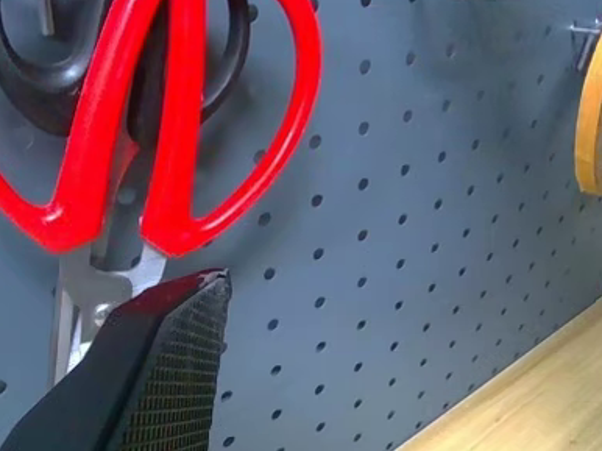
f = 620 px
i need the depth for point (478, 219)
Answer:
Around 312 millimetres
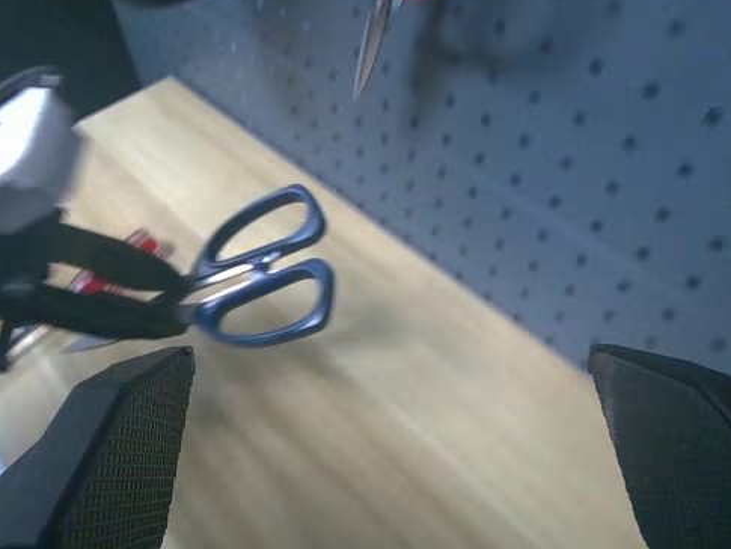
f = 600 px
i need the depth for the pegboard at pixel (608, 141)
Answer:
Around 259 millimetres
